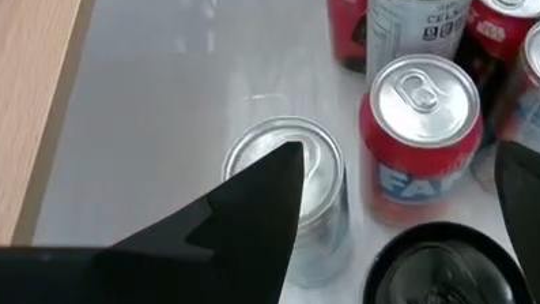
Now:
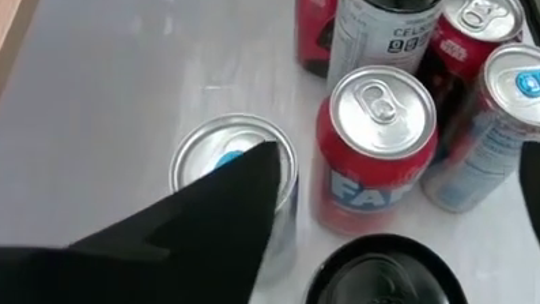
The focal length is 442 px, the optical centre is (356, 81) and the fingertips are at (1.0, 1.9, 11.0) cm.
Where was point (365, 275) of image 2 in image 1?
[421, 264]
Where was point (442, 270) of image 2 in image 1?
[500, 255]
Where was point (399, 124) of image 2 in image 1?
[442, 111]
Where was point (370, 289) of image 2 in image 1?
[427, 278]
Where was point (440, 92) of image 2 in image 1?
[481, 75]
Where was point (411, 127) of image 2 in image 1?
[454, 113]
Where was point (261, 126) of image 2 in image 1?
[305, 126]
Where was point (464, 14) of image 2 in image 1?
out of view
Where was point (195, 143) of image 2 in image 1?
[244, 148]
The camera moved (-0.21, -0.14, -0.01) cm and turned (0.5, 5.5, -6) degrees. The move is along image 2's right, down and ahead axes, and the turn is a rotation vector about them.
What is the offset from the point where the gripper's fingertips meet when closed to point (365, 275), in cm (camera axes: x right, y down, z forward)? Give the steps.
Match in image 1: (421, 264)
Lens distortion: small
Corrected for the turn = (421, 264) rotated by (-0.5, -5.5, 6) degrees = (359, 271)
Parallax in x = 359 - 365 = -6 px, too small to triangulate
Depth: about 14.7 cm
Right of the camera = (x - centre x) * depth / focal length = (365 - 356) * 14.7 / 442 = 0.3 cm
Down from the camera = (y - centre y) * depth / focal length = (275 - 81) * 14.7 / 442 = 6.5 cm
Offset = (right, down, depth) - fingertips = (0.3, 6.5, 14.7) - (1.0, 1.9, 11.0) = (-0.7, 4.6, 3.7) cm
Between the fingers? no
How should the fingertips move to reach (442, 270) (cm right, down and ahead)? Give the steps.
Match in image 1: (500, 255)
Lens distortion: small
Corrected for the turn = (500, 255) rotated by (-0.5, -5.5, 6) degrees = (436, 267)
Parallax in x = 436 - 442 = -6 px, too small to triangulate
Depth: about 15.0 cm
Right of the camera = (x - centre x) * depth / focal length = (442 - 356) * 15.0 / 442 = 2.9 cm
Down from the camera = (y - centre y) * depth / focal length = (270 - 81) * 15.0 / 442 = 6.4 cm
Offset = (right, down, depth) - fingertips = (2.9, 6.4, 15.0) - (1.0, 1.9, 11.0) = (1.9, 4.5, 4.0) cm
Between the fingers? no
